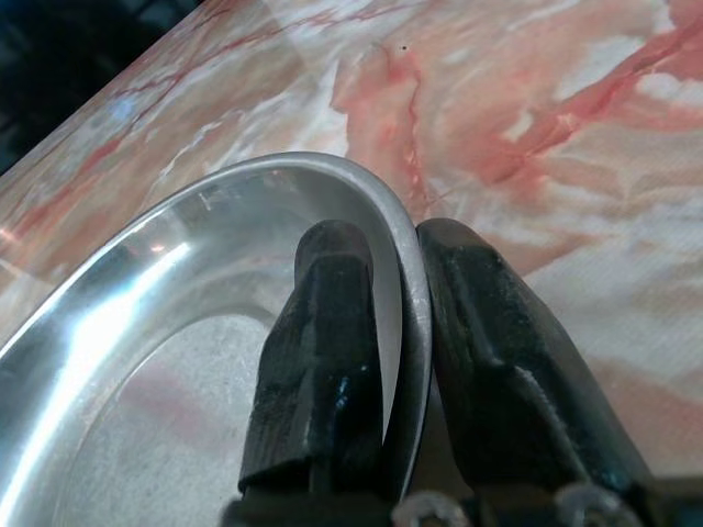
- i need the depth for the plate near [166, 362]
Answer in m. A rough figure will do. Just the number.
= 0.18
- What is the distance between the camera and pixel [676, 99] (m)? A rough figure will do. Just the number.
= 0.13
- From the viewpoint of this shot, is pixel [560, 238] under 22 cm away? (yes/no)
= yes
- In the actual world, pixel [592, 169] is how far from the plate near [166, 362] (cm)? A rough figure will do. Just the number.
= 17
